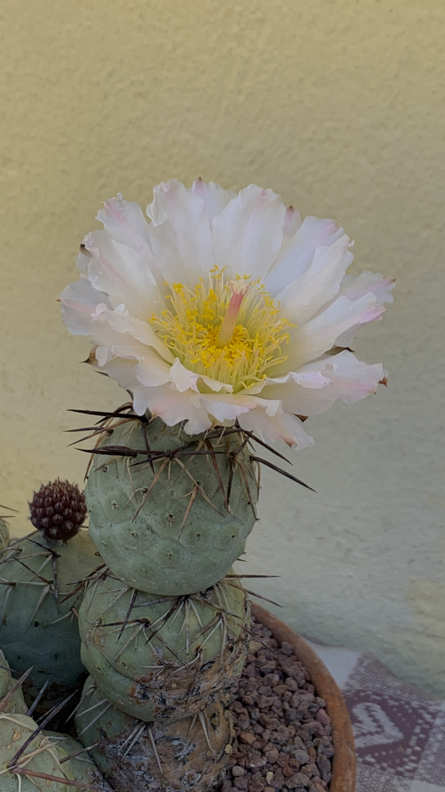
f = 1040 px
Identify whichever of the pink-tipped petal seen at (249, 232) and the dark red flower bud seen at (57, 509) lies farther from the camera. The dark red flower bud
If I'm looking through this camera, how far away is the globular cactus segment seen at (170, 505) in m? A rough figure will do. ~0.23 metres
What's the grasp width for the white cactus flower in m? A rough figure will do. ~0.07 metres
